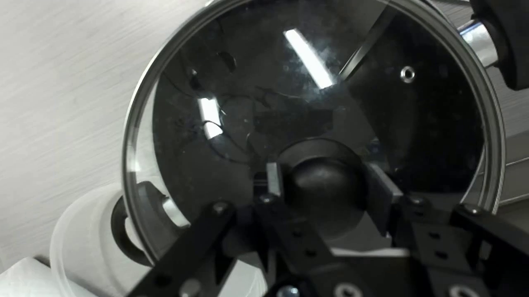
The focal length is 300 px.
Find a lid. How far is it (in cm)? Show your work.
Pixel: (276, 73)
Edge pixels: (124, 140), (489, 83)
Size in pixels = √((489 - 124)² + (140 - 83)²) = 369 px
Physical size ≈ 23.7 cm
Depth = focal length · physical size / size in pixels = 300 · 23.7 / 369 = 19.3 cm
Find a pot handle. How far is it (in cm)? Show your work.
Pixel: (131, 251)
Edge pixels: (114, 207), (137, 263)
Size in pixels = √((137 - 114)² + (263 - 207)²) = 61 px
Physical size ≈ 5.7 cm
Depth = focal length · physical size / size in pixels = 300 · 5.7 / 61 = 28.0 cm
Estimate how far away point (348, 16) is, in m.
0.189
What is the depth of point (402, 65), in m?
0.193
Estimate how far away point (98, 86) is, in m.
0.346
